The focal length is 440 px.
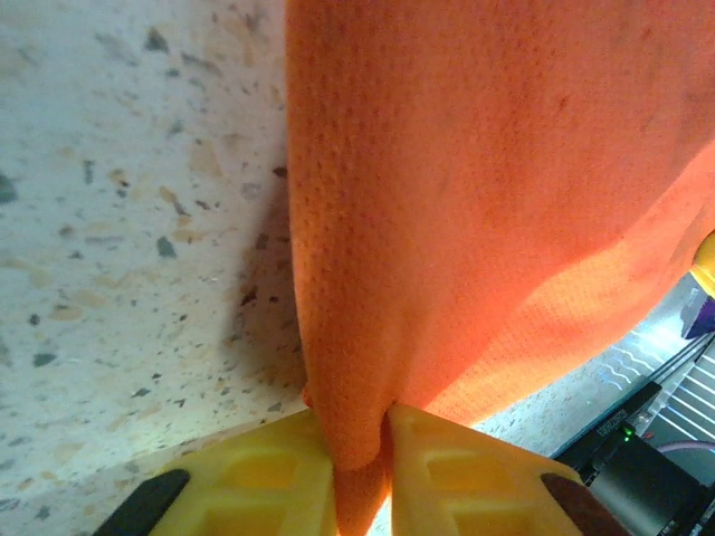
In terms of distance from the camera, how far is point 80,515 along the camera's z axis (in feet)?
0.22

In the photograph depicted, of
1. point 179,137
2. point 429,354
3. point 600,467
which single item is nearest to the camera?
point 179,137

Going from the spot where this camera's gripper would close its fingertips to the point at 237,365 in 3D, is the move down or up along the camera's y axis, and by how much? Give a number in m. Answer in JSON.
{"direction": "up", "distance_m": 0.018}

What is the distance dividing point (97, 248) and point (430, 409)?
0.295 feet

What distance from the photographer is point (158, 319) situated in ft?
0.19

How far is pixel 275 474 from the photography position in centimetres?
7.2

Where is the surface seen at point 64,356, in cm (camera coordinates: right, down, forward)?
(-3.6, 1.1, 5.2)

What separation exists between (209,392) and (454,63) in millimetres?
63

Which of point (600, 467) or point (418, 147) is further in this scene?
point (600, 467)

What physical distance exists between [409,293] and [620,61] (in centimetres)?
6.6

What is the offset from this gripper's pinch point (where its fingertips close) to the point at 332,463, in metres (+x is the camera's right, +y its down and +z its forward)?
(-0.005, -0.001, -0.021)

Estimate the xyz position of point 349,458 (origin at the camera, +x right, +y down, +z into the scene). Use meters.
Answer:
(-0.001, 0.033, 0.074)

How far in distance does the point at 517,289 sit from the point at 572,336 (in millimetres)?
59

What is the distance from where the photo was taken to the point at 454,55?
61 millimetres

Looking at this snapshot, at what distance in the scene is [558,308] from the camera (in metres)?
0.13

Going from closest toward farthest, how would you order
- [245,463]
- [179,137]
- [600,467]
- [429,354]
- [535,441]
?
[179,137]
[245,463]
[429,354]
[535,441]
[600,467]

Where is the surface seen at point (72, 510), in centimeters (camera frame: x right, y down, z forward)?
(-4.3, 3.7, 6.5)

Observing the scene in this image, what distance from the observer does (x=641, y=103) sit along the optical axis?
10.0 centimetres

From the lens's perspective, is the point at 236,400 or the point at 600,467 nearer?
the point at 236,400

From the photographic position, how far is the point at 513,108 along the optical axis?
0.07 m

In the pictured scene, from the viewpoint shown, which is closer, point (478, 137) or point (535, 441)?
point (478, 137)

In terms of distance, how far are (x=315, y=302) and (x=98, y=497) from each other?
0.151ft

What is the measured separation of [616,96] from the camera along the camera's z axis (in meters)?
0.09

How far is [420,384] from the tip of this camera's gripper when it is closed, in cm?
1.5

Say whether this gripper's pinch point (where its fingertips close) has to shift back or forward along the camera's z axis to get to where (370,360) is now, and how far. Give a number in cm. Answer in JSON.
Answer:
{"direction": "back", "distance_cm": 2.1}

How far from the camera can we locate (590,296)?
0.14 meters

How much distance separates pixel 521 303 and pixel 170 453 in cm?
8.9
